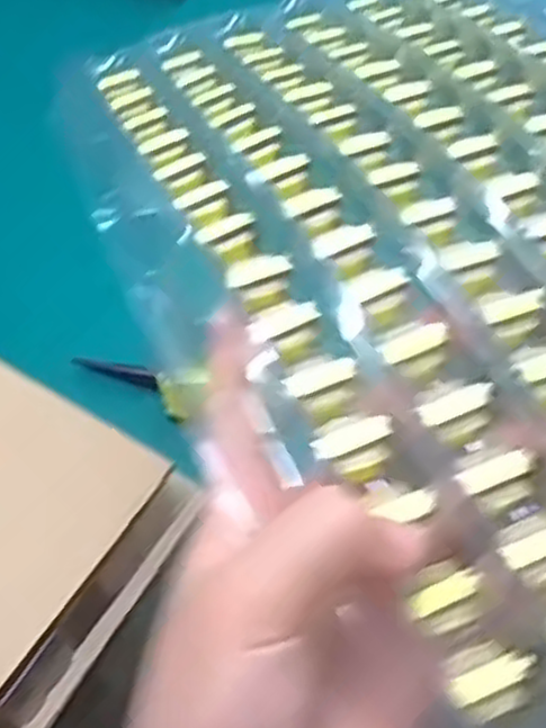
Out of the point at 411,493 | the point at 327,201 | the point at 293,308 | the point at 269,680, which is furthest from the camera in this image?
the point at 327,201

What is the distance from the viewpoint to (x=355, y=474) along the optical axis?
0.23 m

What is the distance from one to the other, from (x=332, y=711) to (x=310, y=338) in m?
0.11

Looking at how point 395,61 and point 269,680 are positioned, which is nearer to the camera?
point 269,680

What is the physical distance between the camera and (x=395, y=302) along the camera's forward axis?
0.867 ft

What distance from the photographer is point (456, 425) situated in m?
0.24

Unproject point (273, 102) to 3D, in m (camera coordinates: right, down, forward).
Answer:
(-0.001, -0.102, 0.335)

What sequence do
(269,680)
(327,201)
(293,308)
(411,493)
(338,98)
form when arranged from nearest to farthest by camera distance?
(269,680)
(411,493)
(293,308)
(327,201)
(338,98)

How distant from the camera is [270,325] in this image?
256 millimetres

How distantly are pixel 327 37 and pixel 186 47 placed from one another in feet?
0.21

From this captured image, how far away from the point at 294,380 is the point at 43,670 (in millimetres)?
173

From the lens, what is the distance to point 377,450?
23.8 cm

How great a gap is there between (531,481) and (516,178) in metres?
0.12

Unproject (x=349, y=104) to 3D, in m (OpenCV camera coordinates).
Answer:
(0.029, -0.100, 0.333)

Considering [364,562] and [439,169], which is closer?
[364,562]

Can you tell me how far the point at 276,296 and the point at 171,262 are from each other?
3.6cm

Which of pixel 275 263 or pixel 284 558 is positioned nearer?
pixel 284 558

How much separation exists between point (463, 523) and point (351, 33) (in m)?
0.24

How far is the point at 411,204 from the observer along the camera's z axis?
0.995 feet

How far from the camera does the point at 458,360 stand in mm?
252

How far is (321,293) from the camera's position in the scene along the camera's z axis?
0.862ft

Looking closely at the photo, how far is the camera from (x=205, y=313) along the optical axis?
0.27 metres

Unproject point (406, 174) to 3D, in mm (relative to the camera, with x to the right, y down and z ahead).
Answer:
(46, -66, 306)
